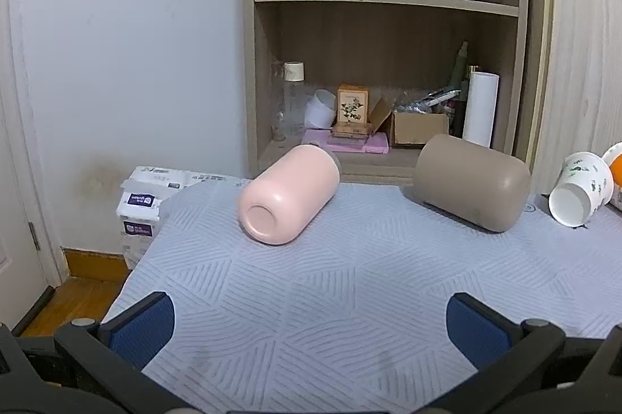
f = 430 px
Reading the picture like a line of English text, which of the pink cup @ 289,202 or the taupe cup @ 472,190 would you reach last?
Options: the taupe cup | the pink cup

the taupe cup

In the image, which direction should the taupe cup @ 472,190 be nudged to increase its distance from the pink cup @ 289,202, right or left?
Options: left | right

right

